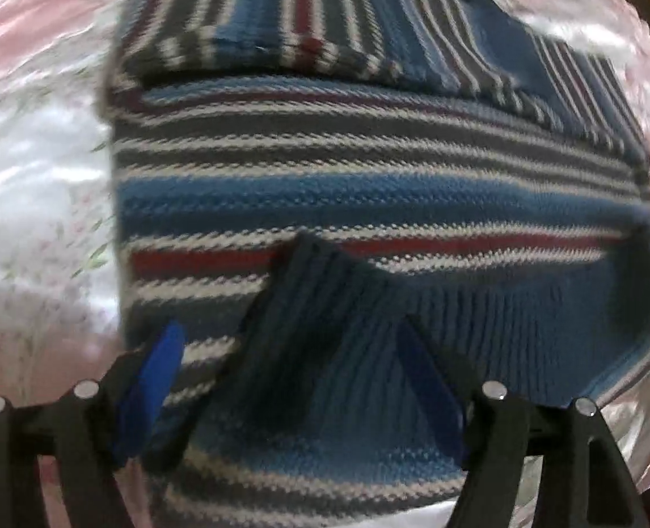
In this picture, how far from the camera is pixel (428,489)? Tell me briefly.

The camera sees pixel (428,489) at a depth of 5.5 inches.

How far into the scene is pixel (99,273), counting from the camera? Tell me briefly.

The distance between the lens and pixel (99,273) is 5.4 inches.

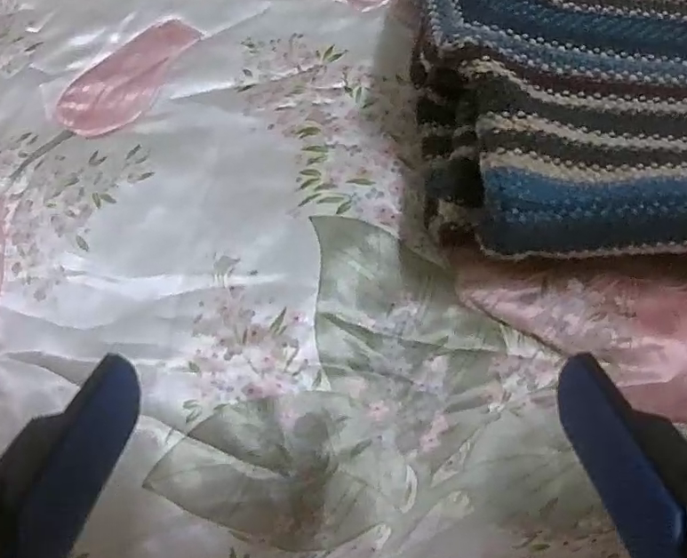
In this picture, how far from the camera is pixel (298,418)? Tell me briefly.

The camera sees pixel (298,418) at a depth of 8.6 inches.

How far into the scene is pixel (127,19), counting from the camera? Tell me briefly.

The distance between the lens and pixel (127,19) is 12.3 inches.

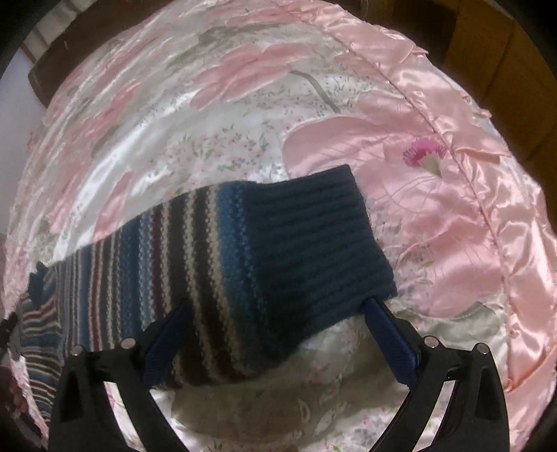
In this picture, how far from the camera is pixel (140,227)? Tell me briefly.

The camera sees pixel (140,227) at a depth of 5.9 inches.

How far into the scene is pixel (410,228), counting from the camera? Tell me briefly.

The distance between the lens and pixel (410,228) is 4.7 inches.

